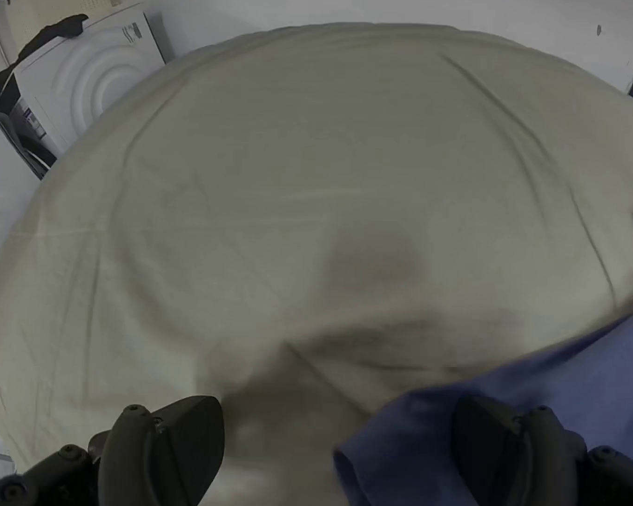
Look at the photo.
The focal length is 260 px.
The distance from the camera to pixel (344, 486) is 7.1 cm.
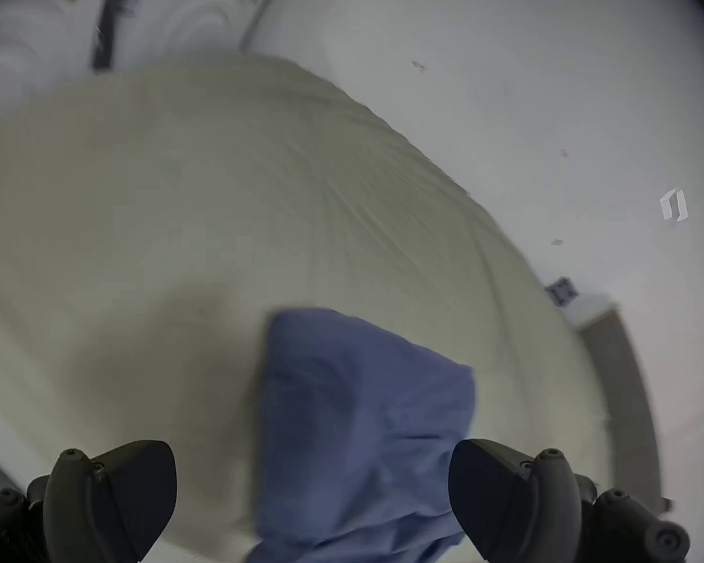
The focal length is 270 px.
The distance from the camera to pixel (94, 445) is 9.5 cm.
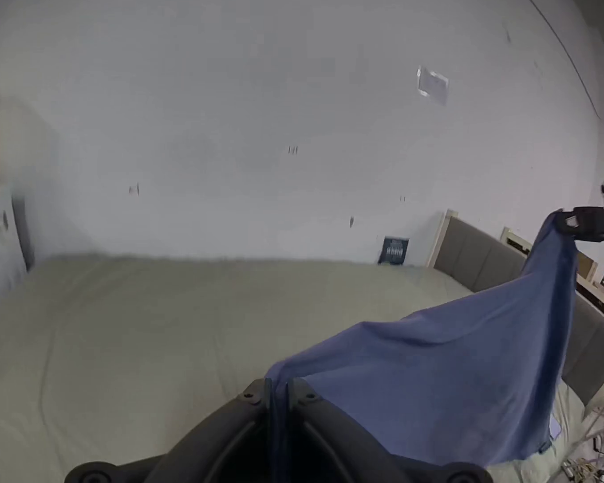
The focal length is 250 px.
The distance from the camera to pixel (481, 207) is 145.0 cm.
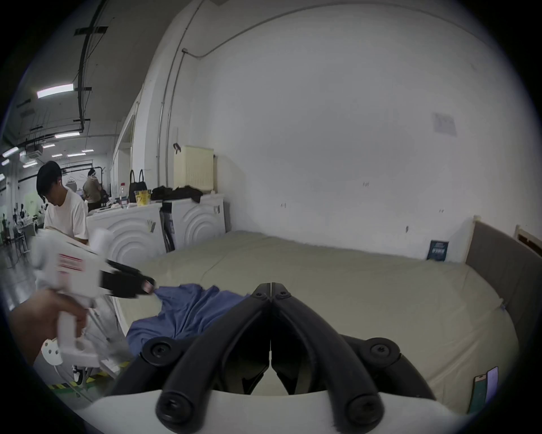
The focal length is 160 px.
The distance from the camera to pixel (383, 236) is 94.9 cm.
